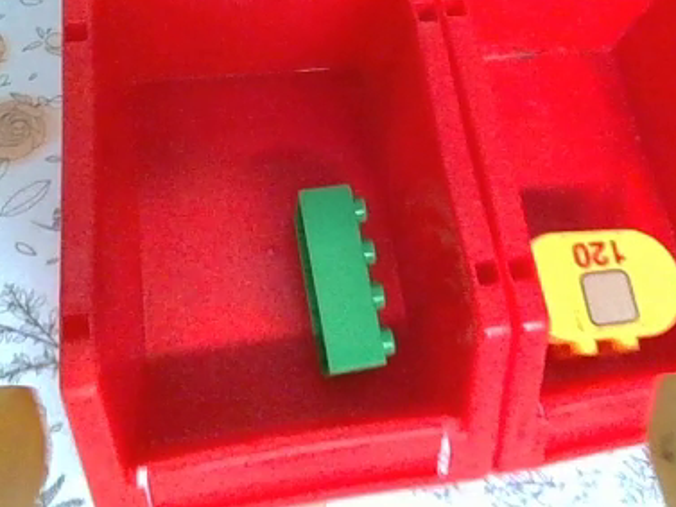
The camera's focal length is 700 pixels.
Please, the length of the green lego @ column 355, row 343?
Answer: Roughly 0.064 m.
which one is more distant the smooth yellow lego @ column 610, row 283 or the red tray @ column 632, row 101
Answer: The red tray.
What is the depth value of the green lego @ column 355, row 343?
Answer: Roughly 0.230 m.
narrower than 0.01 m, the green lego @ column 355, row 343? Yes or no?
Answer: No.
